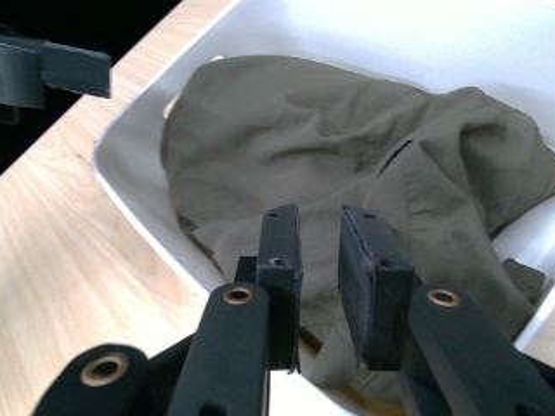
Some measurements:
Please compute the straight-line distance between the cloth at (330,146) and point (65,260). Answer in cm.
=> 29.3
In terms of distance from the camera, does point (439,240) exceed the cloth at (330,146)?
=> no
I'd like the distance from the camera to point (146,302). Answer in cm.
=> 29.9
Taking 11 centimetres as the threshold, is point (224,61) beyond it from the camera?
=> yes
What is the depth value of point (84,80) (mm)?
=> 209
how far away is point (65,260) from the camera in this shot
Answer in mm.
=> 365
